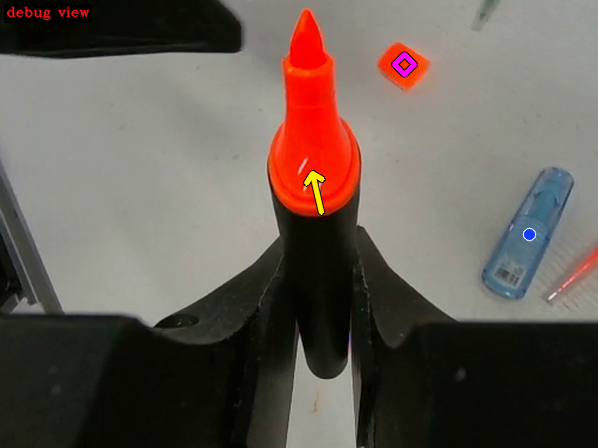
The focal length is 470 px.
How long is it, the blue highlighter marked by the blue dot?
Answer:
I'd put the blue highlighter marked by the blue dot at 3.4 in.
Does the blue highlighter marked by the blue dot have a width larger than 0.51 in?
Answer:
yes
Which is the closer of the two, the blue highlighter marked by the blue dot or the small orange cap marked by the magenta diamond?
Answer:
It looks like the blue highlighter is nearer.
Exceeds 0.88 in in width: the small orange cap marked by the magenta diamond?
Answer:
yes
